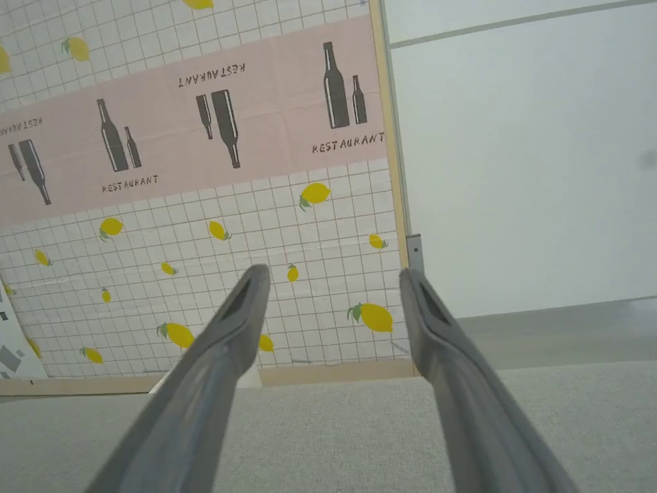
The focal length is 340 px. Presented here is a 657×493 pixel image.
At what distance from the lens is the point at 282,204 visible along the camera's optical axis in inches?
34.07

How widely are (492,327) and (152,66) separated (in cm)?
121.0

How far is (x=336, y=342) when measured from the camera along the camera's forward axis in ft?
3.119

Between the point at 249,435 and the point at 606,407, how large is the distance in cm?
36.3

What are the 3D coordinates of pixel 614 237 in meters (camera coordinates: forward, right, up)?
(0.952, 0.815, 0.024)

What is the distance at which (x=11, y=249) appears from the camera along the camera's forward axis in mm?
1005

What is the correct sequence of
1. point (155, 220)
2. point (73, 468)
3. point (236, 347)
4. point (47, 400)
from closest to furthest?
point (236, 347)
point (73, 468)
point (47, 400)
point (155, 220)

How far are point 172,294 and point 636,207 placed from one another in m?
1.335

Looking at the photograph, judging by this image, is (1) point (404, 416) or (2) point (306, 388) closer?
(1) point (404, 416)

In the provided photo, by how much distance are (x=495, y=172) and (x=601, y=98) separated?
1.034ft

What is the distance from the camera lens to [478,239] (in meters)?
1.005

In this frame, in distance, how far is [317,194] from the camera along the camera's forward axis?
0.847 m

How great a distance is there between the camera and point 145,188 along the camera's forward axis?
2.943 ft

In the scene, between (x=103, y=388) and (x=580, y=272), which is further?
(x=103, y=388)

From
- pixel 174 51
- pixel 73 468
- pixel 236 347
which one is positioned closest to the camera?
pixel 236 347

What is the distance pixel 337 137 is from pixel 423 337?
0.775 meters

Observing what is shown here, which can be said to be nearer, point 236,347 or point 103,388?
point 236,347

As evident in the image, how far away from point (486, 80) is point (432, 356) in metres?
1.022

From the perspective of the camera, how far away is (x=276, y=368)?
1.003m

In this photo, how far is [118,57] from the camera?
0.812 meters

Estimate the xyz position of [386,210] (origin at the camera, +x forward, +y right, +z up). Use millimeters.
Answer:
(834, 144, 89)

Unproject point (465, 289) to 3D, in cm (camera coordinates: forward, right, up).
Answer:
(105.0, 42.6, -13.2)

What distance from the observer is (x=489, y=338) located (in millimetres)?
1081
